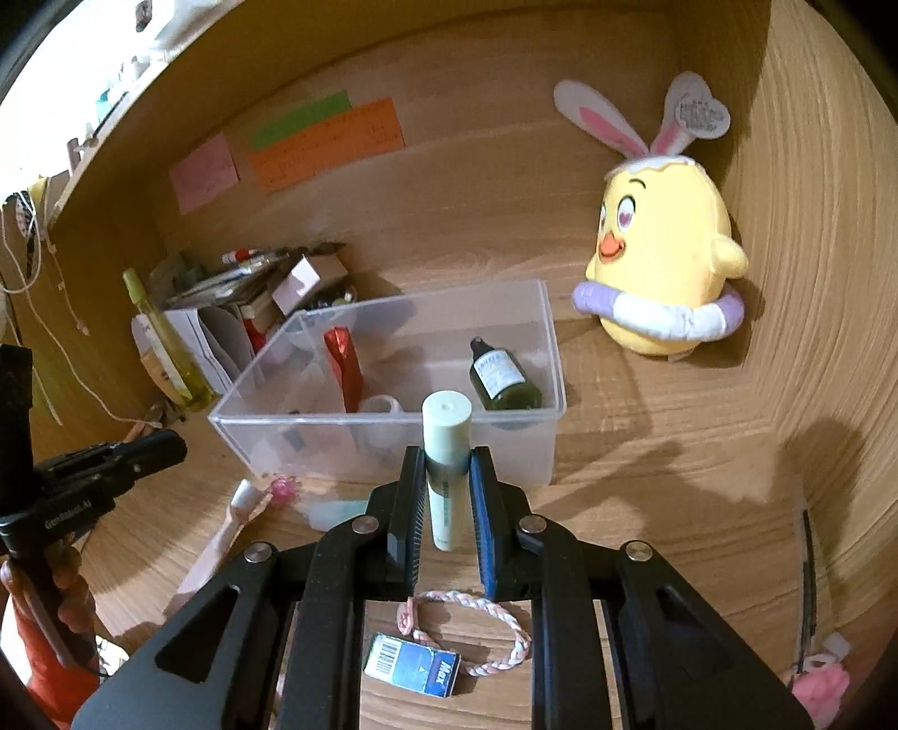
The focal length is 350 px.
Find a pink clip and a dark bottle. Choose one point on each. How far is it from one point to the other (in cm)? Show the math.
Pink clip: pixel (284, 486), depth ≈ 26.5 cm
Dark bottle: pixel (502, 379), depth ≈ 24.4 cm
Gap across the image ≈ 20.1 cm
Depth gap = 26.5 − 24.4 = 2.1 cm
Distance = √(gap across the image² + depth gap²) = √(20.1² + 2.1²) = 20.2 cm
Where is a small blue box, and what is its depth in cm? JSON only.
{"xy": [413, 666], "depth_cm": 13.0}
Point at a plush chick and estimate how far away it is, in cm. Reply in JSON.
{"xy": [661, 264], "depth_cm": 20.9}
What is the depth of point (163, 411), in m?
0.400
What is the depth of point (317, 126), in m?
0.315
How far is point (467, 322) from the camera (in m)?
0.326
